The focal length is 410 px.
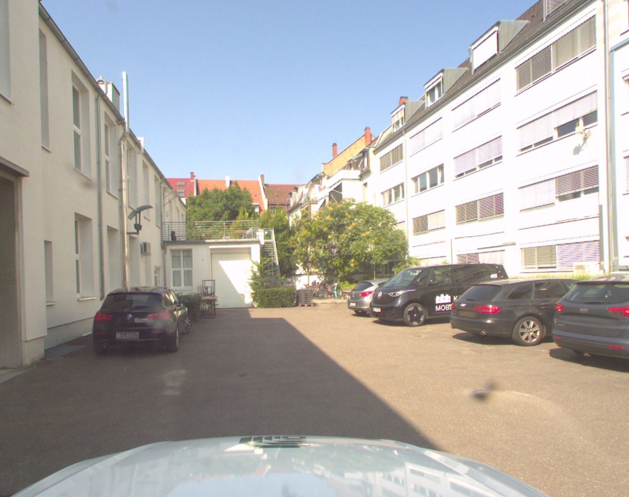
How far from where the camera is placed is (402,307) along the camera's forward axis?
12.9 meters

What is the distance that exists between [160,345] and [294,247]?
74.4 feet

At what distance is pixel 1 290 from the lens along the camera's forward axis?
6634 mm

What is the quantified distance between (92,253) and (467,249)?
21630 mm

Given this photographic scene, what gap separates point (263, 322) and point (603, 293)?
981 centimetres

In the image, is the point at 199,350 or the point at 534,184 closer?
the point at 199,350

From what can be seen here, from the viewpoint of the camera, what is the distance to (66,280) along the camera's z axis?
32.4 ft

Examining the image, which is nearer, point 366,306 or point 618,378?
point 618,378

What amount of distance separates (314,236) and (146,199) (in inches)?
567

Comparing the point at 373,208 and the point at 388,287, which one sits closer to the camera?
the point at 388,287

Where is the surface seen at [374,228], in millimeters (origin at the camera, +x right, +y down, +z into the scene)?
(4252, -1374, 31429)

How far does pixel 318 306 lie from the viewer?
940 inches

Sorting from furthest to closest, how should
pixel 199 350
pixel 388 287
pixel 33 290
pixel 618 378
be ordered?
pixel 388 287, pixel 199 350, pixel 33 290, pixel 618 378

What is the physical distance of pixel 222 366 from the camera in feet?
24.4

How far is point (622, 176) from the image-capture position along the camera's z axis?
17.7 m

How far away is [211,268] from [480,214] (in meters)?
16.2

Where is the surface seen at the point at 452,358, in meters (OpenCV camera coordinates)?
(2.54, 2.05, 7.88)

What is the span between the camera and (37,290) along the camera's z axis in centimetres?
731

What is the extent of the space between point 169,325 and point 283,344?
2.87 meters

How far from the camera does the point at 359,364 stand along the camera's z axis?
23.8ft

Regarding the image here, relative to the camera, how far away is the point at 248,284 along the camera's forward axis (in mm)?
24449

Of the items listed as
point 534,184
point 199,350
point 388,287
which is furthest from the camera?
point 534,184

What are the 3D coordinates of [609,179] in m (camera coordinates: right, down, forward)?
(11.67, -2.61, 18.24)
